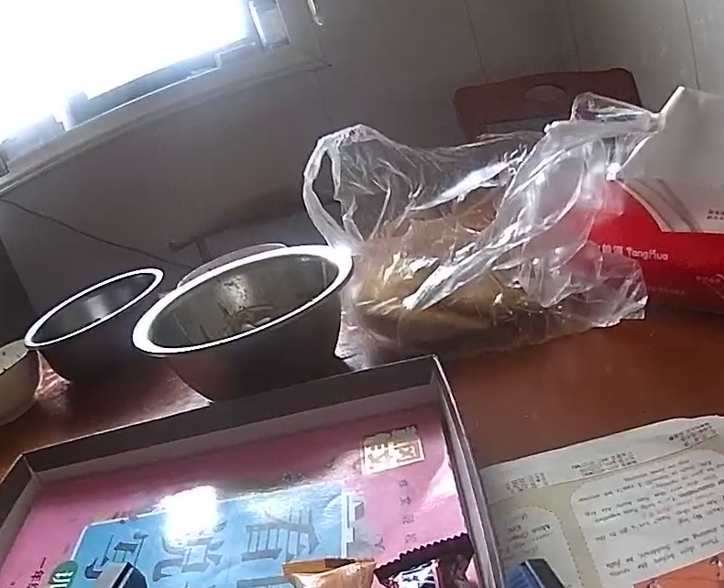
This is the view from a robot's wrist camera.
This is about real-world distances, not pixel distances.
The Euclidean distance from the spot at (701, 408) to the spot at (19, 236) measures one hundred forty-eight centimetres.
The camera depth at the spot at (540, 38) is one hundred twenty-eight centimetres.
The front-to-back separation from the spot at (286, 531) back to the spot at (365, 441) is five centimetres.
Taking depth into account, the spot at (170, 133) and the spot at (540, 38) are ninety-three centimetres apart.
The distance from the spot at (365, 441) to the spot at (286, 531) is seven centimetres.
